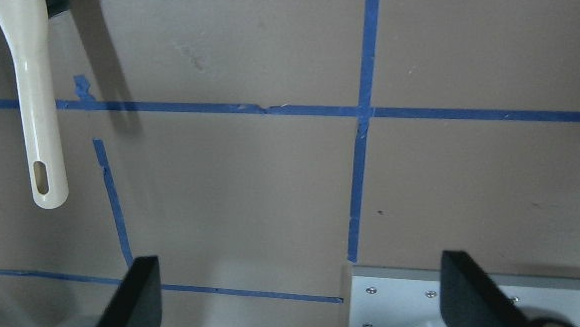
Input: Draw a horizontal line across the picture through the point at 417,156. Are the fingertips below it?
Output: Yes.
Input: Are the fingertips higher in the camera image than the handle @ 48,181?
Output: No.
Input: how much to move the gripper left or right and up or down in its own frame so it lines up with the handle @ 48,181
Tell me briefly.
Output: Shift 16.3 centimetres left and 2.0 centimetres down.
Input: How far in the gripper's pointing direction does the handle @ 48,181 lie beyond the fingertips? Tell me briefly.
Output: I'd say 16.5 centimetres.
